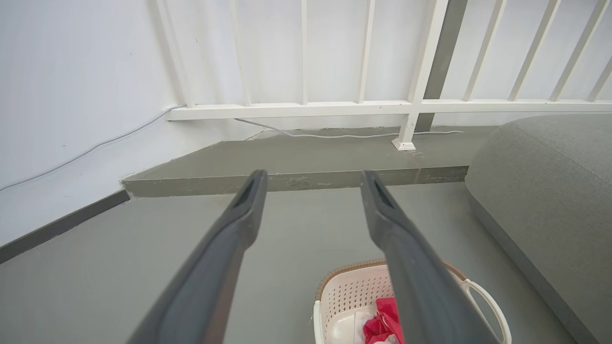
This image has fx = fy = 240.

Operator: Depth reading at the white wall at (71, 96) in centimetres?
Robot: 58.2 centimeters.
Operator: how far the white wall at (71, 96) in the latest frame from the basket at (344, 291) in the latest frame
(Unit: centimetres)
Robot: 81.7 centimeters.
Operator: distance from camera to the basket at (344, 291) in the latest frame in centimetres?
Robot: 45.9 centimeters.
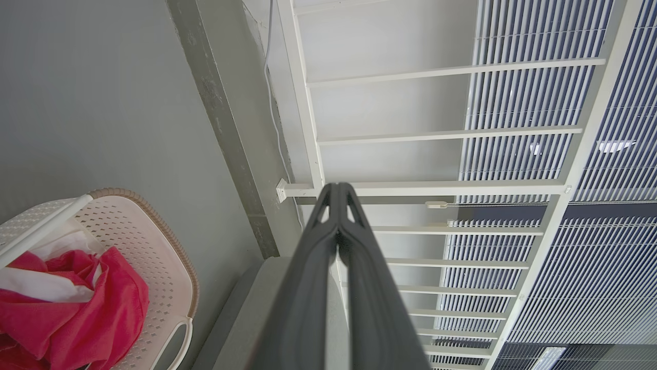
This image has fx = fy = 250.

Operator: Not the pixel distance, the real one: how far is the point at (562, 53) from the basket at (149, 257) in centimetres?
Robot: 109.6 centimeters.
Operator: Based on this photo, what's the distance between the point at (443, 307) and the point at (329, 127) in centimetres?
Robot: 103.6 centimeters.
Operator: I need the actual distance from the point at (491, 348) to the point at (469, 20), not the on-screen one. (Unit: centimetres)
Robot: 148.4 centimeters.
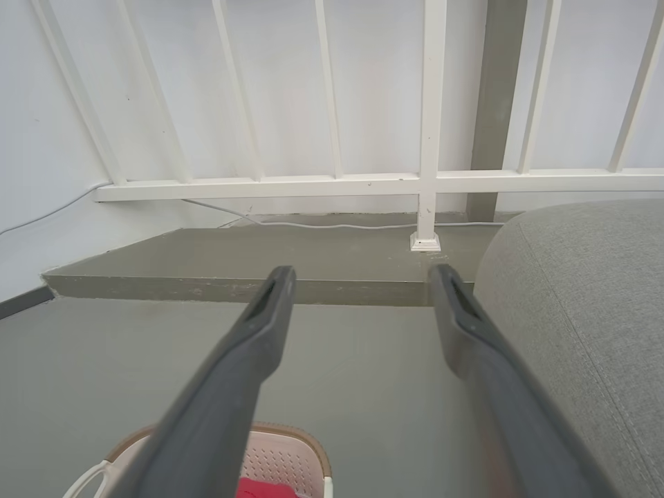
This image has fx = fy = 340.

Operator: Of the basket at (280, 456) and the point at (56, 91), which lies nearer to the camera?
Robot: The basket at (280, 456).
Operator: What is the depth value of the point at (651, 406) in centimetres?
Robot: 20.6 centimeters.
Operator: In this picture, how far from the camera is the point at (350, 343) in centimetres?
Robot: 70.1 centimeters.
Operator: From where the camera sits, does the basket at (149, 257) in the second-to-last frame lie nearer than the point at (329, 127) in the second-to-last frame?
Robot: Yes.
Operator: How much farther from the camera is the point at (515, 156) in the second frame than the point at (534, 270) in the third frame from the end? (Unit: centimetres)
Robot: 34.1 centimeters.
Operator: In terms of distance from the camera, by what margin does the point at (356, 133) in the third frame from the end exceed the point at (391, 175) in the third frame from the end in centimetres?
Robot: 20.9 centimeters.
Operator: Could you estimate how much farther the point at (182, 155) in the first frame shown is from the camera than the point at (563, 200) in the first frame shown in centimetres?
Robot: 46.9 centimeters.
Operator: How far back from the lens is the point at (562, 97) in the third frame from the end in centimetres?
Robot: 85.3 centimeters.
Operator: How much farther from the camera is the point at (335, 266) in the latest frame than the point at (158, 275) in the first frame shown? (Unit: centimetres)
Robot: 23.9 centimeters.
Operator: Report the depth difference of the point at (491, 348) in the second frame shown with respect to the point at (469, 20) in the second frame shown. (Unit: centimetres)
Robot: 42.8 centimeters.
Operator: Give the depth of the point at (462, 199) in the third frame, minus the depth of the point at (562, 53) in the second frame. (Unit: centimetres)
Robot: 33.1 centimeters.
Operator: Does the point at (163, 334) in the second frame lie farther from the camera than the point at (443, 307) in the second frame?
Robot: No.
